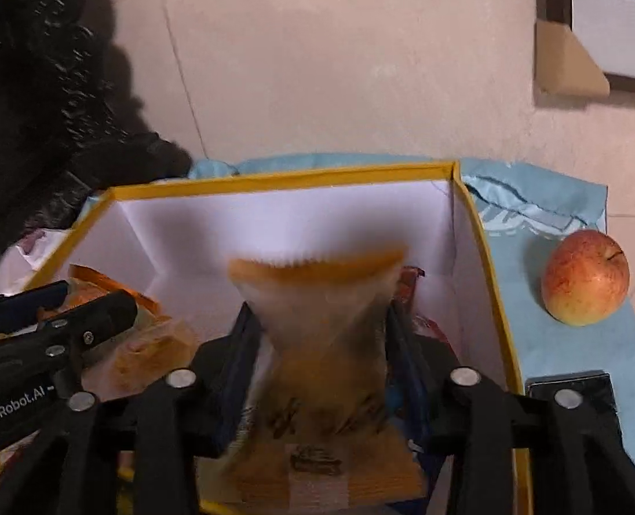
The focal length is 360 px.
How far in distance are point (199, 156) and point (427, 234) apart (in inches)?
15.70

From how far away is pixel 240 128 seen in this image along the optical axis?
48.1 centimetres

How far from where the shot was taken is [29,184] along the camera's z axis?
1.301ft

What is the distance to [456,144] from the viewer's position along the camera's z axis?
0.427 meters

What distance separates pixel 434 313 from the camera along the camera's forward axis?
0.933 feet

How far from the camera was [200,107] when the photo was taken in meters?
0.469

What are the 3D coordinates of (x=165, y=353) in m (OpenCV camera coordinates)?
(-0.086, 0.056, 0.185)

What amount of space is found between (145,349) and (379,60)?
1.274 feet

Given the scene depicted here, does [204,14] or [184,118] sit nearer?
[204,14]

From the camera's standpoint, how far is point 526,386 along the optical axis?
0.219m

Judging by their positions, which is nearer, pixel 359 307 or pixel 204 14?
pixel 359 307

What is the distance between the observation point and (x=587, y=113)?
34.0 centimetres

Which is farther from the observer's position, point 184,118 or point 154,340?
point 184,118

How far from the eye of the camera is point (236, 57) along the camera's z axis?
40.6cm

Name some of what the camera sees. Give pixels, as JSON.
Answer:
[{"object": "orange packet", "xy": [324, 300]}]

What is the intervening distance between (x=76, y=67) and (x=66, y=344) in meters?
0.466

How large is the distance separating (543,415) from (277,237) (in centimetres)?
27.1

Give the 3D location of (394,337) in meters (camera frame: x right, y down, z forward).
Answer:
(0.021, 0.022, 0.094)
